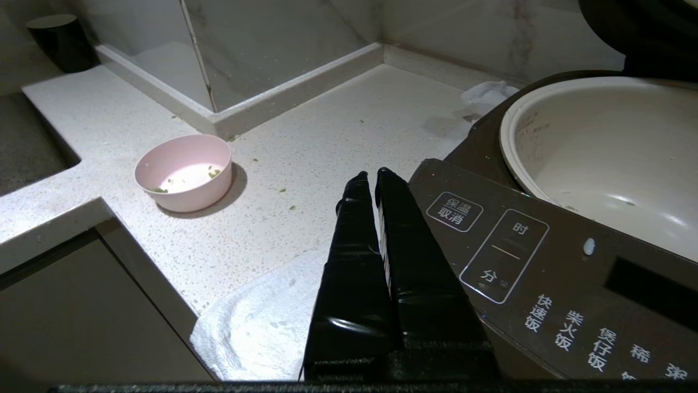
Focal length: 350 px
Judging by eye, the pale pink bowl is 515 mm from the camera.
The span of the pale pink bowl from edge to edge is 119 mm.
Relative to the camera, the white cloth at (251, 331) sits at a depth of 332 mm.
